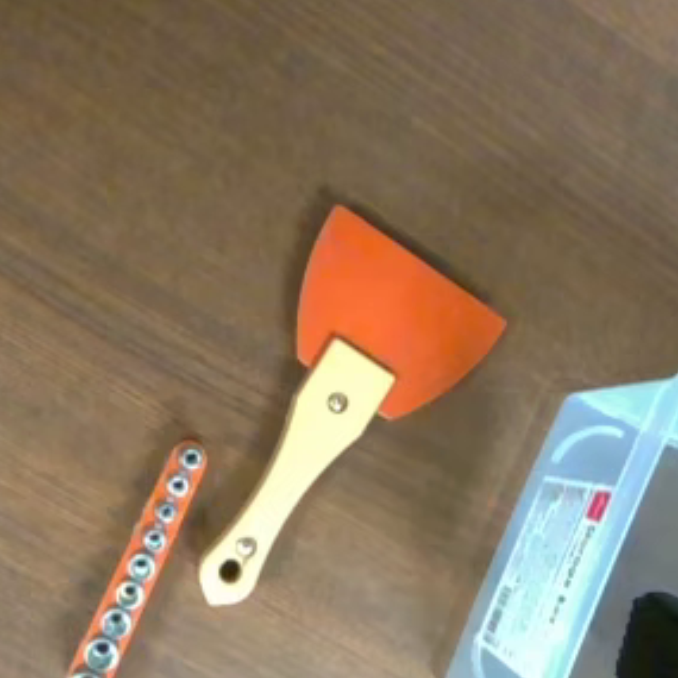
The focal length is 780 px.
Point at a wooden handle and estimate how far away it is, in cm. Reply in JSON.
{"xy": [346, 386], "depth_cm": 35.0}
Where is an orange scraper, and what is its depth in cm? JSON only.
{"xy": [398, 331], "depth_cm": 35.7}
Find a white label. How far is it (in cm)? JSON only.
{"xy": [526, 626], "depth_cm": 30.6}
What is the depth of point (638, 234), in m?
0.39
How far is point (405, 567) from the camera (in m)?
0.37
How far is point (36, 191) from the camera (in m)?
0.35
